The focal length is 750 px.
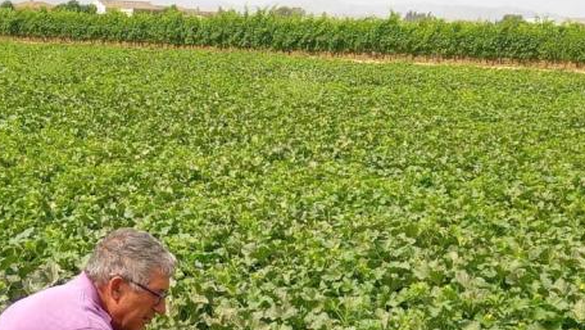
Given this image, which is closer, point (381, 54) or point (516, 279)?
point (516, 279)

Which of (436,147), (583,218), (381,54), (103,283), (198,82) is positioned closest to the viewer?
(103,283)

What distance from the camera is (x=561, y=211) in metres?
7.96

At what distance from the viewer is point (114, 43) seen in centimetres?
4542

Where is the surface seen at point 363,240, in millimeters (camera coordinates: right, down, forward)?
(588, 642, 6345)

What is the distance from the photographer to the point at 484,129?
13.5m

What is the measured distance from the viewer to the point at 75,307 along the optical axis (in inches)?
109

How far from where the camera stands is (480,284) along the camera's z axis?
541cm

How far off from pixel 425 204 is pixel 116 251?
5.24 m

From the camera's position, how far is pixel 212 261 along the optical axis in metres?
5.79

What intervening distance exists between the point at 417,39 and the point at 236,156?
32.6 metres

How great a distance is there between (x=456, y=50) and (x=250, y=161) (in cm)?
3231

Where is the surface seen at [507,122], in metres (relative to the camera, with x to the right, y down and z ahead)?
(3.95, -0.75, 14.57)

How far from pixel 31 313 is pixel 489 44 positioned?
38882mm

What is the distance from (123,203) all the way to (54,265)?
2.08m

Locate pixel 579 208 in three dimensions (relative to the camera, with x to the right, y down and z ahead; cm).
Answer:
(288, 46, 794)

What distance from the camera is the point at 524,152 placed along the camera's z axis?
1125 cm

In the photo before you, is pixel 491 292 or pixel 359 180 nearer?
pixel 491 292

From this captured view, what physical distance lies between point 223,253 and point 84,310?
10.1 ft

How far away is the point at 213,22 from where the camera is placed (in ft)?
146

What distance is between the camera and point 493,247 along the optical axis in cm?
637

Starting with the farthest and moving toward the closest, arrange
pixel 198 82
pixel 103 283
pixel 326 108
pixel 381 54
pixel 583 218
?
pixel 381 54 > pixel 198 82 > pixel 326 108 > pixel 583 218 > pixel 103 283

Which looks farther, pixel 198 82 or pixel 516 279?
pixel 198 82
